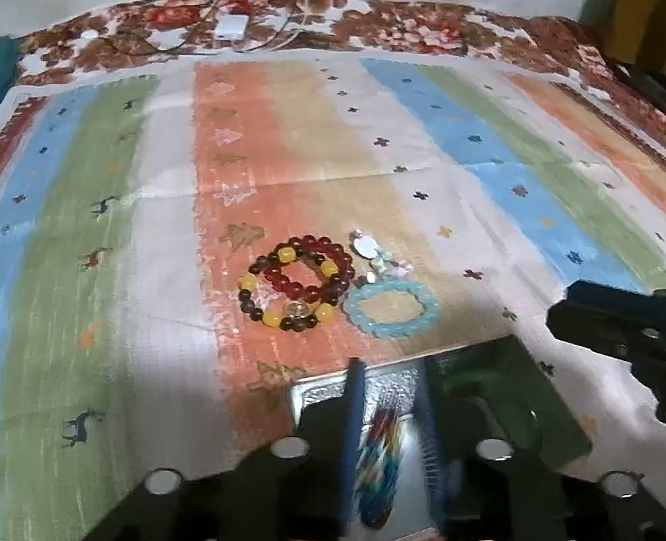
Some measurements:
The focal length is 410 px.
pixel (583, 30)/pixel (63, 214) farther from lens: Pixel (583, 30).
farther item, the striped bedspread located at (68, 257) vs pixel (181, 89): Pixel (181, 89).
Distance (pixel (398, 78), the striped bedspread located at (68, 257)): 614 mm.
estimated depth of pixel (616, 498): 54 mm.
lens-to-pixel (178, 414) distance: 242 mm.
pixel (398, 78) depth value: 691 mm.
